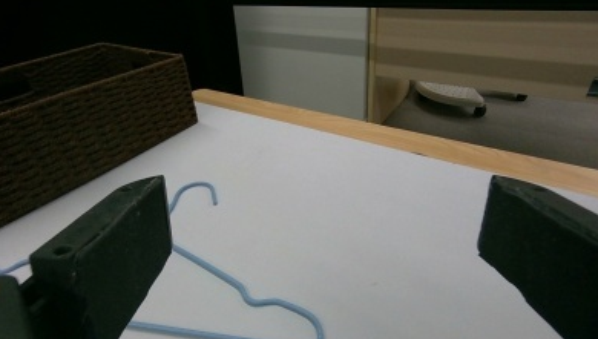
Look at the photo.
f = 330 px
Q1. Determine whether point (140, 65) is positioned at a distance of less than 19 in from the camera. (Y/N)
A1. N.

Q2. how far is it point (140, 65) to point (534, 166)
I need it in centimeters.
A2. About 65.7 cm.

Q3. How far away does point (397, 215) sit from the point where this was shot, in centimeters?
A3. About 36.0 cm.

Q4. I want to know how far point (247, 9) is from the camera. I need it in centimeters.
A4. About 165.6 cm.

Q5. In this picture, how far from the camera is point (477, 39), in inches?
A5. About 49.0 in.

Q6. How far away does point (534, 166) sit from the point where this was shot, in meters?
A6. About 0.439 m.

